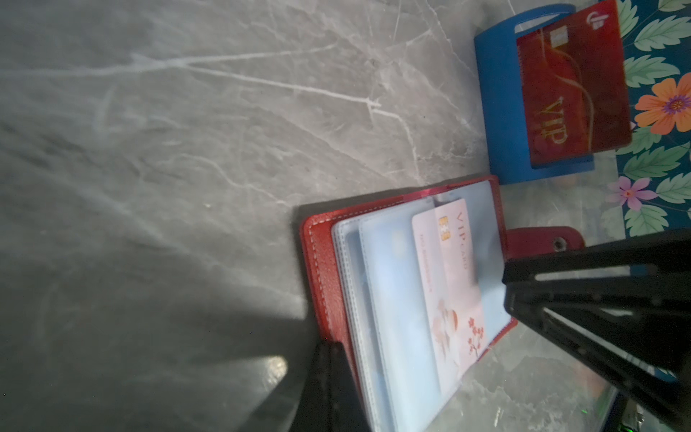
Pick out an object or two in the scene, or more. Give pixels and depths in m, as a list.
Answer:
- card holder (322, 262): 0.095 m

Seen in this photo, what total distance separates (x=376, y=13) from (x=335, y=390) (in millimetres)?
160

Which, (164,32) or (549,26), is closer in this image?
(164,32)

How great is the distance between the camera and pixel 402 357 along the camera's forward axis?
0.364 ft

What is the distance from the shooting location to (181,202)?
2.98 inches

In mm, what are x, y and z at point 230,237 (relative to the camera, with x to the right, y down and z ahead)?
(-35, 6, 83)

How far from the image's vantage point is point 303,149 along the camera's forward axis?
0.099 metres

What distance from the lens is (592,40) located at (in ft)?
0.502

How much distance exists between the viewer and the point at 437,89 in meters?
0.151

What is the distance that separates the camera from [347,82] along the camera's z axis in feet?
0.374

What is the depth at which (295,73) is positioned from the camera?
99 mm

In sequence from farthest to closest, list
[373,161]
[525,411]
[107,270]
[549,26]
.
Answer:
1. [525,411]
2. [549,26]
3. [373,161]
4. [107,270]

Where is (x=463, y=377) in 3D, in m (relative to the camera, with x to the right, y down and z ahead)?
(0.082, 0.093, 0.149)

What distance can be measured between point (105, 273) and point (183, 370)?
0.114 feet

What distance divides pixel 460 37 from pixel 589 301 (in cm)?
16.8

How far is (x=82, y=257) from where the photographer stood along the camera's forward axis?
63 millimetres

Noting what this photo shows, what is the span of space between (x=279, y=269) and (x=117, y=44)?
0.081 metres

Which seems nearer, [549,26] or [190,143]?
[190,143]
